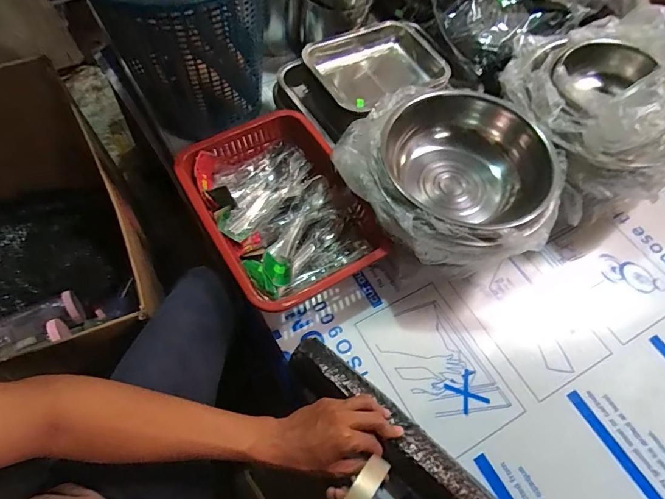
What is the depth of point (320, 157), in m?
0.660
